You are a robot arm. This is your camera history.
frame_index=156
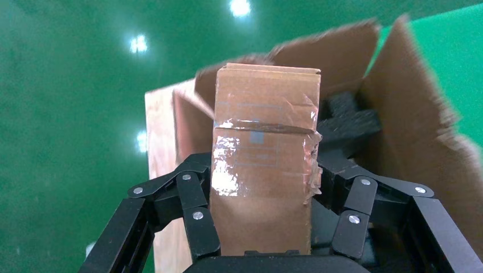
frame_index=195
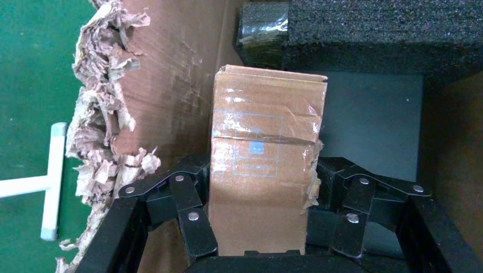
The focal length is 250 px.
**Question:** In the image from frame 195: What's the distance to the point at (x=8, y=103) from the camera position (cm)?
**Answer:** 36.4 cm

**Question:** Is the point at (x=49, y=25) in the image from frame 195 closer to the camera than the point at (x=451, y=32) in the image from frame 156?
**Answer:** yep

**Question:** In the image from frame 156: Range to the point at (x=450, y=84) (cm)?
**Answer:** 43.1 cm

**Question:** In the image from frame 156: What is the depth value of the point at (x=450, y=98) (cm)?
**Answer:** 42.7 cm

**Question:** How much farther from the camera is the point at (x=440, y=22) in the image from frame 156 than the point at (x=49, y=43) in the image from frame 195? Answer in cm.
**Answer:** 10.8 cm

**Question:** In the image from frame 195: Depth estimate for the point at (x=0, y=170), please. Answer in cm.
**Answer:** 37.8 cm

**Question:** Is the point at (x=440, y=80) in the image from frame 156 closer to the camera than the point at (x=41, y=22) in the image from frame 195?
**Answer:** nope

